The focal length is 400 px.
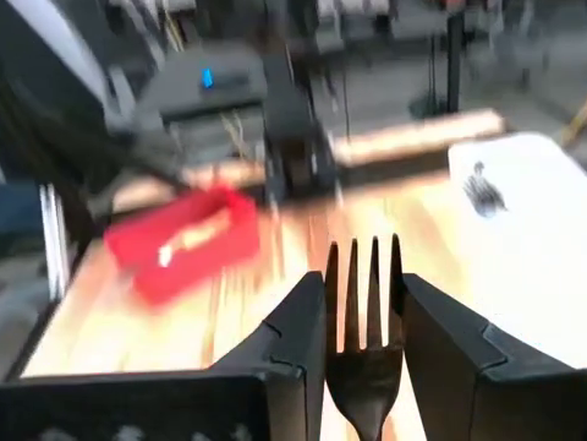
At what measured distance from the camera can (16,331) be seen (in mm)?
1735

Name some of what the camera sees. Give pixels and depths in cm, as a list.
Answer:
- dark fork (365,377): 9.6 cm

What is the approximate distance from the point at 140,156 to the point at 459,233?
0.476 meters

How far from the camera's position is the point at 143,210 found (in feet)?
2.327

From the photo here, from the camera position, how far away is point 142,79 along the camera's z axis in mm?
2101

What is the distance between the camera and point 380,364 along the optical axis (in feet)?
0.315

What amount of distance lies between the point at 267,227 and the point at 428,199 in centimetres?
25.6

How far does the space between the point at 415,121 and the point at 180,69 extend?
1.922 m

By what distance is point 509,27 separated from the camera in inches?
120.17

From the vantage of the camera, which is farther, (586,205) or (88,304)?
(88,304)

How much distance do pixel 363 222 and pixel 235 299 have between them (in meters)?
0.217

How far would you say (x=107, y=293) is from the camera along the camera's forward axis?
578 mm

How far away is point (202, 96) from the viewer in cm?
100.0

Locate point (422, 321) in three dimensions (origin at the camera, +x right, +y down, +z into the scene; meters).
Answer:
(0.027, 0.021, 0.081)

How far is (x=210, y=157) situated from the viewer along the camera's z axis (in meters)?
2.693

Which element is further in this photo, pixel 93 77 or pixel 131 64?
pixel 93 77

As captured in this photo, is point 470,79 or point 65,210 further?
point 470,79

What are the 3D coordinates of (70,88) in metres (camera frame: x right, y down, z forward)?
(-1.518, -0.901, 2.854)
